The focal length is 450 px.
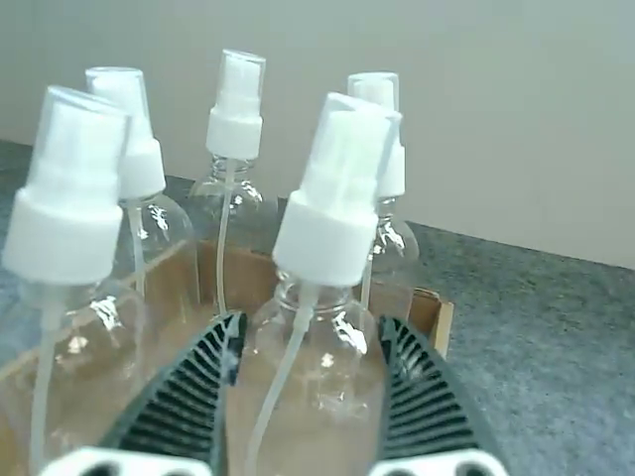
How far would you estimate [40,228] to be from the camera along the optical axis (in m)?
0.101

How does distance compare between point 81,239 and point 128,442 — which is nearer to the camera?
point 128,442

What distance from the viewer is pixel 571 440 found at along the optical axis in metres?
0.205

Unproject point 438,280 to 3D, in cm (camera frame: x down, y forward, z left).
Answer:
(2.9, 31.4, -7.7)

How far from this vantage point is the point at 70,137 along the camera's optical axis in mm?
99

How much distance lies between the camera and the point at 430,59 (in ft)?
1.093

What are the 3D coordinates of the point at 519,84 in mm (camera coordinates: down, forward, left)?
(-110, 321, -136)

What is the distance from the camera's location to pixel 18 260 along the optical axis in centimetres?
10.3

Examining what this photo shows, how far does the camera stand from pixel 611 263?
13.82 inches

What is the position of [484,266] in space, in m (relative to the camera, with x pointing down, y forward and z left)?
(0.021, 0.336, -0.117)

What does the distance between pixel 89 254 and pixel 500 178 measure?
1.039ft

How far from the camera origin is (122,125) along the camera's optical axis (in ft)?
0.342

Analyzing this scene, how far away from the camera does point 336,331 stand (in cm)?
10.9

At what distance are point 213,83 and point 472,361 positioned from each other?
315 mm

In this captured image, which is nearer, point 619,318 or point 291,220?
point 291,220

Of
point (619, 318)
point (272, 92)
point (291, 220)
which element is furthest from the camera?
point (272, 92)

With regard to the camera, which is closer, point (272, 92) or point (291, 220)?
point (291, 220)

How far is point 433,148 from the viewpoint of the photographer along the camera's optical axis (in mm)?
360

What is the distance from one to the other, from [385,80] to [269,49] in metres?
0.250

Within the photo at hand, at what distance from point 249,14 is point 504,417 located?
0.340 metres

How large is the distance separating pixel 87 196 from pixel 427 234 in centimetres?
30.5

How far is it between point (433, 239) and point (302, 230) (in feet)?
0.934

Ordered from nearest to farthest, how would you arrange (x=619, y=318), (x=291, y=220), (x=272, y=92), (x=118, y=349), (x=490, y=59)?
(x=291, y=220), (x=118, y=349), (x=619, y=318), (x=490, y=59), (x=272, y=92)
